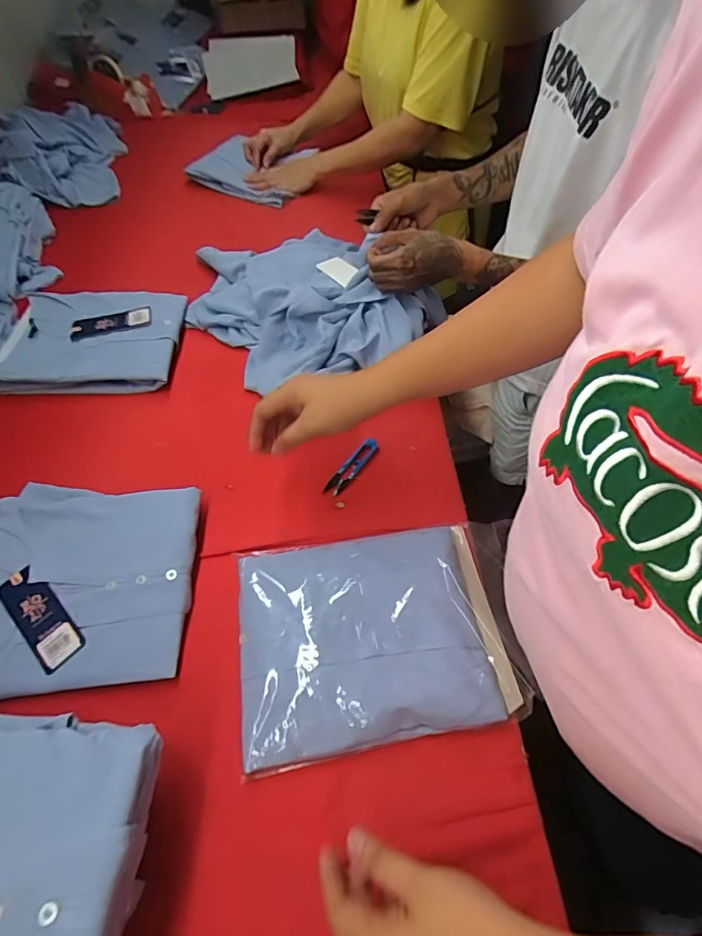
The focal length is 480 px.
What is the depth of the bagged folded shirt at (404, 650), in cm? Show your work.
Edge pixels: (241, 745), (534, 692)
Actual span ≈ 30.3 cm
Span in the image = sqrt((534 - 241)^2 + (745 - 692)^2) = 298 px
Distance from the camera = focal length * actual span / span in the image = 480 * 30.3 / 298 = 48.8 cm
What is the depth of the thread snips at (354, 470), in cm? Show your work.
Edge pixels: (375, 440), (325, 493)
Actual span ≈ 9.7 cm
Span in the image = sqrt((375 - 325)^2 + (493 - 440)^2) = 73 px
Distance from the camera = focal length * actual span / span in the image = 480 * 9.7 / 73 = 63.8 cm
